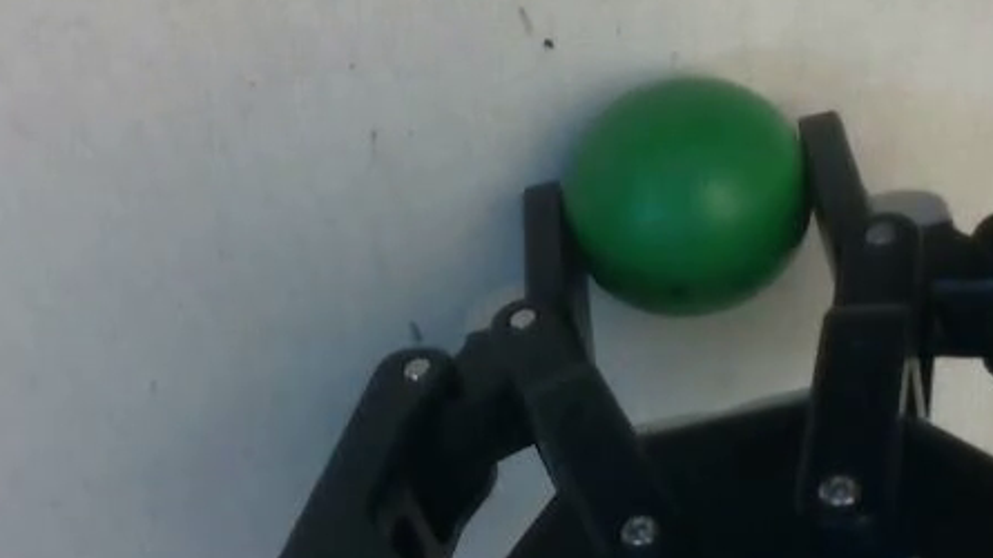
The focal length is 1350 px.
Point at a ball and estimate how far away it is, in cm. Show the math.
Pixel: (681, 193)
Edges: (690, 77), (690, 313)
Span in the image = 313 − 77 = 236 px
Physical span ≈ 4.1 cm
Distance from the camera = focal length × physical span / span in the image = 1350 × 4.1 / 236 = 23.5 cm
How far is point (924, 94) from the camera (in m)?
0.256
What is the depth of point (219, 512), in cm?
30.8
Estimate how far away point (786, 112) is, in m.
0.257
